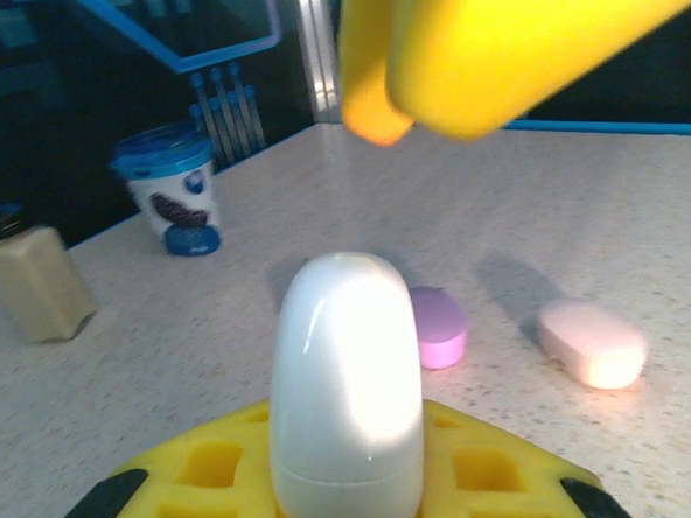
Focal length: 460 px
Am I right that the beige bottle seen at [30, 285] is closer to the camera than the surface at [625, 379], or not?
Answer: no
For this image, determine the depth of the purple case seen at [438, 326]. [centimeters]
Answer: around 27.0 cm
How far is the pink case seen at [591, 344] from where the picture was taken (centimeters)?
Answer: around 23.9 cm
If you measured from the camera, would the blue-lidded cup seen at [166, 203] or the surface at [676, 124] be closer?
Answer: the blue-lidded cup seen at [166, 203]
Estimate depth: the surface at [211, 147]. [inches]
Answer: around 16.8 in
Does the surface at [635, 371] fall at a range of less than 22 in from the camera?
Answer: yes
